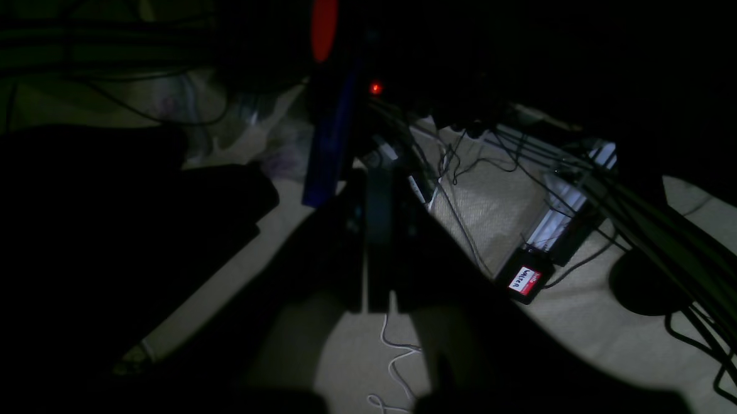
How far away from the viewer does the surface at (605, 339) sit, in cm? -> 101.9
What distance separates the surface at (625, 207) from the camera, in cm? -> 55.5
Estimate depth: the surface at (701, 248). Report lengths in cm. -> 43.2
What's the depth of the surface at (344, 394) in this frame, in cm? -> 133.8
Who's farther from the camera here, the surface at (55, 74) or the surface at (398, 384)? -> surface at (398, 384)
I want to know how far the surface at (611, 253) is from the camera. Report lengths in cm. -> 92.8
Can you estimate how far the surface at (398, 384) is from the surface at (701, 248), in cm? -> 108.1
Could you tell me how far apart the surface at (344, 394) and the surface at (55, 74) really are, in cm? -> 132.2
